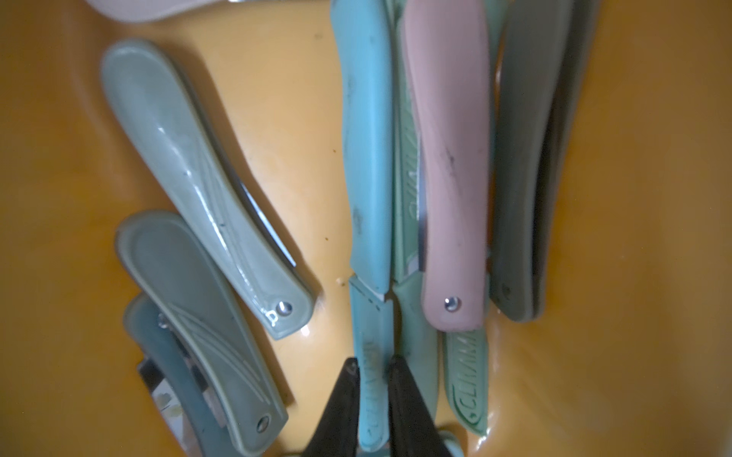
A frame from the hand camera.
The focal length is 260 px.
By how much, and which way, is the green sheath at (469, 379) off to the side of the gripper?
a. 4.2 centimeters left
b. 4.2 centimeters right
-> b
By how much, and which way, is the pink folding knife at (451, 178) off to the side of the gripper?
a. 2.3 centimeters left
b. 2.3 centimeters right
-> b
how far ahead of the gripper tips is the pink folding knife at (451, 178) along its axis
In centimeters, please.
-> 0.6 centimeters
What is the depth gap between the gripper fingertips and the green sheath at (469, 379), along the approach direction only (centimeters)?
-> 0.7 centimeters
To point directly at the green sheath at (469, 379), which way does the arm need to shift in the wrist camera view, upward or downward?
a. down
b. up
-> a
